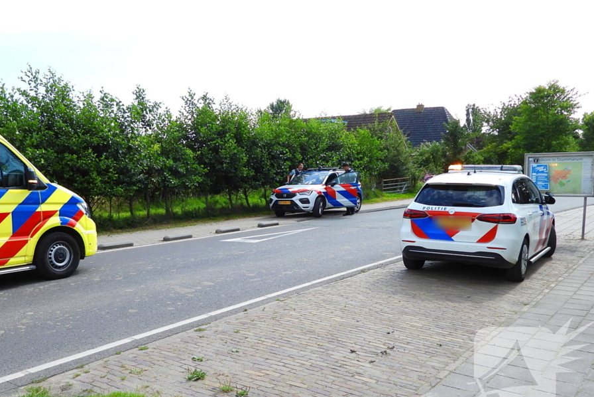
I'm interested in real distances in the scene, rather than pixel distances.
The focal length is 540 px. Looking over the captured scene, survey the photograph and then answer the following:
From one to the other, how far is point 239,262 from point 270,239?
3.33 metres

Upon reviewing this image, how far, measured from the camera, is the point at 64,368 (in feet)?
15.3

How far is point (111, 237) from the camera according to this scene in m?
14.4

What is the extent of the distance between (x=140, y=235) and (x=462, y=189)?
9.64 metres

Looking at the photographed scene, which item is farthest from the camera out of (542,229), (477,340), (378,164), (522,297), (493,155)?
(493,155)

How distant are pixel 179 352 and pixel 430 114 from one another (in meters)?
56.8

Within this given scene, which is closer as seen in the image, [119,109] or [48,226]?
[48,226]

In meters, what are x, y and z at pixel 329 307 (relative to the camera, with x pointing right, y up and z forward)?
(0.40, -1.35, 6.65)

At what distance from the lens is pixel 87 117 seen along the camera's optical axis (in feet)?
48.6

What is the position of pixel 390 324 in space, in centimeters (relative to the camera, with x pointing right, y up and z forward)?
(103, -139, 590)

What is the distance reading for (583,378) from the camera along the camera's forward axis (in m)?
4.29

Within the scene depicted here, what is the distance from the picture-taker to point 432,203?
836 centimetres

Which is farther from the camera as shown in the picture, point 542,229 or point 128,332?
point 542,229

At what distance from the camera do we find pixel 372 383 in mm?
4259

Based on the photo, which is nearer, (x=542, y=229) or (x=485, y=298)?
(x=485, y=298)

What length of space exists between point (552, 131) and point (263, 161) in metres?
35.6

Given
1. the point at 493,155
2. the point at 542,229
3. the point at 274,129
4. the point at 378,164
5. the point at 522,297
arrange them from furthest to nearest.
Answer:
the point at 493,155
the point at 378,164
the point at 274,129
the point at 542,229
the point at 522,297

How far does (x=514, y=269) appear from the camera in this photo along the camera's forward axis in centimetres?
801

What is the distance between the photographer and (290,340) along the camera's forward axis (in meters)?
5.31

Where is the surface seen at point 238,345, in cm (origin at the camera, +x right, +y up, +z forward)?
(-56, -143, 517)

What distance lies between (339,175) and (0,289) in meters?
14.9

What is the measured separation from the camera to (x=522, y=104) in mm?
50449

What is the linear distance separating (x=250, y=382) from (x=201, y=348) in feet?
3.21
